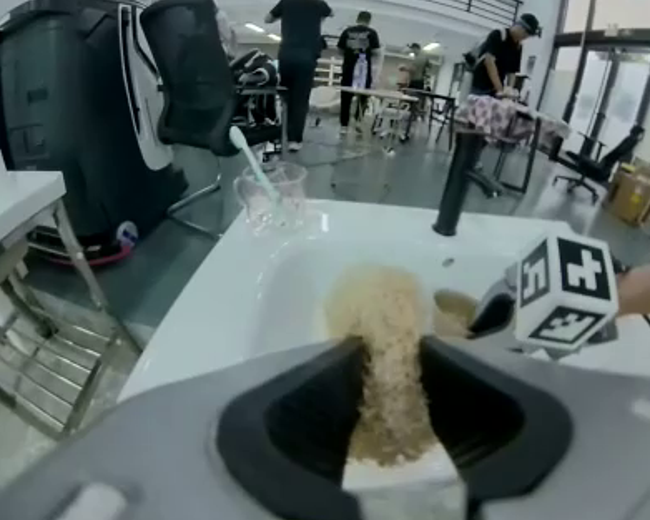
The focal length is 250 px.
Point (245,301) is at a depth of 1.0 ft.
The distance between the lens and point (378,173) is 6.6 ft.
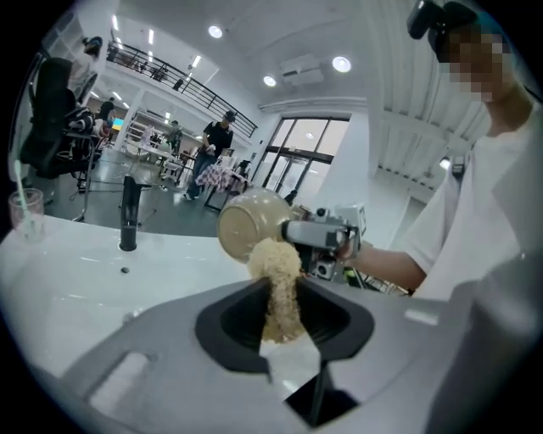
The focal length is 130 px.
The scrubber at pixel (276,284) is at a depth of 0.3 ft.
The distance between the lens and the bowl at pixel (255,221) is 0.5 ft.
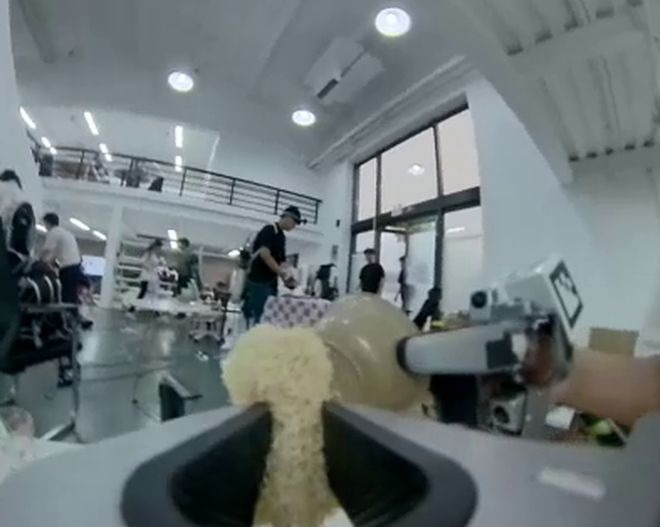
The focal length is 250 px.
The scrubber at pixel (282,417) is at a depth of 0.3 ft.
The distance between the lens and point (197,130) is 17.6 ft.
